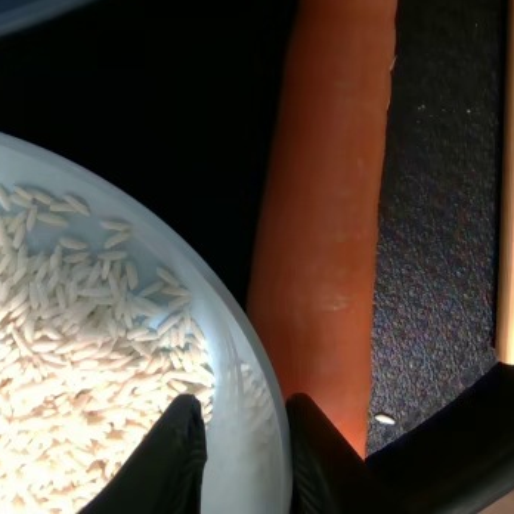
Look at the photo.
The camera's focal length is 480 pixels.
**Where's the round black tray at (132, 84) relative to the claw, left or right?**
left

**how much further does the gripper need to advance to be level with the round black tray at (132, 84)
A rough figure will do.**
0.04 m

